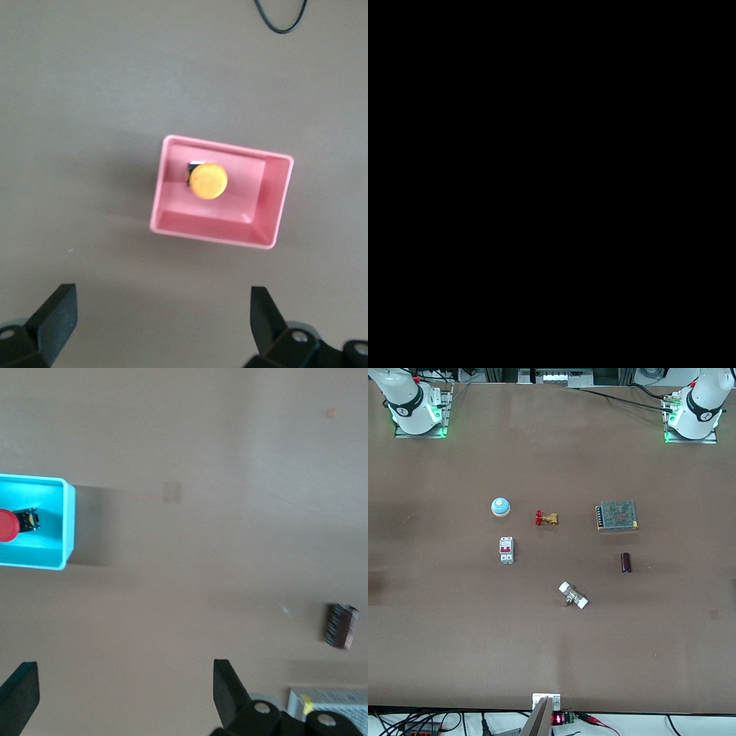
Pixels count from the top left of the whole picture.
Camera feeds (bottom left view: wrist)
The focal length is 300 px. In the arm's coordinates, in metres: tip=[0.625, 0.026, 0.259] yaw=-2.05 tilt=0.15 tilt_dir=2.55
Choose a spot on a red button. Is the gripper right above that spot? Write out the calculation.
Red button: at (1, 524)
Where the gripper would land: (142, 555)
Error right in the image ~ -0.157 m
Error up in the image ~ 0.057 m
Image right, in the arm's axes = (cos(yaw), sin(yaw)) = (cos(-2.05), sin(-2.05)) = (-0.461, -0.887)
Image up, in the arm's axes = (-sin(yaw), cos(yaw)) = (0.887, -0.461)
Move = error right * image right + error up * image up = -0.157 * (-0.461, -0.887) + 0.057 * (0.887, -0.461) = (0.123, 0.113) m
Goal = tip + move = (0.625, 0.026) + (0.123, 0.113) = (0.748, 0.139) m
Distance to move = sqrt(0.123**2 + 0.113**2) = 0.167 m
Lined up (within 0.02 m)? 0.167 >= 0.02, so no
